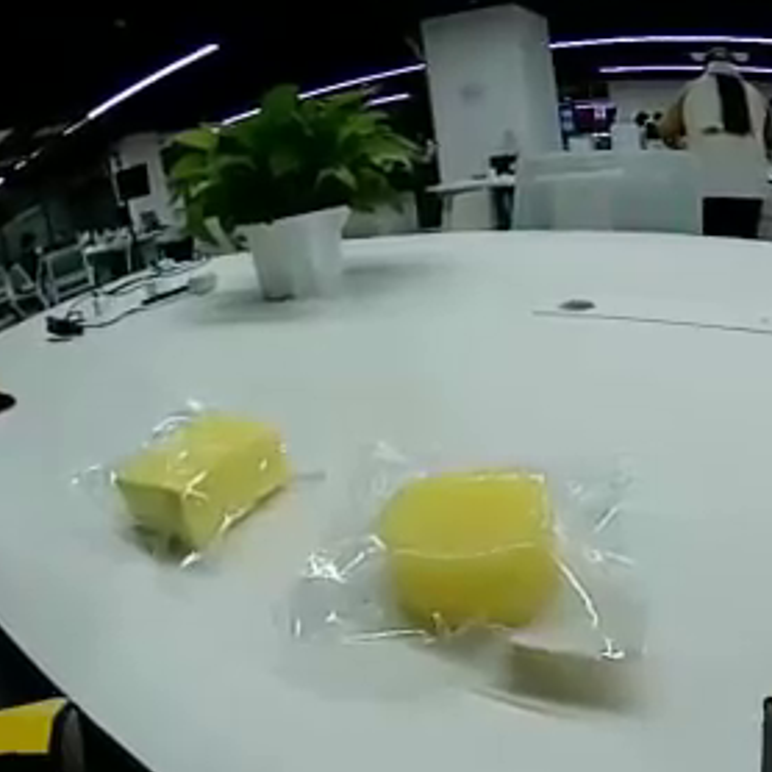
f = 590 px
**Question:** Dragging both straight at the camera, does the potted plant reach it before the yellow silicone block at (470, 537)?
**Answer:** no

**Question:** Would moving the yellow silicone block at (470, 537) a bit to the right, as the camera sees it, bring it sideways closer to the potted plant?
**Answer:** no

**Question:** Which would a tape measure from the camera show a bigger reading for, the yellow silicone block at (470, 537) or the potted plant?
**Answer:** the potted plant

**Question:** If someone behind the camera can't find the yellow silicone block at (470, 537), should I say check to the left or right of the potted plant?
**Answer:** right

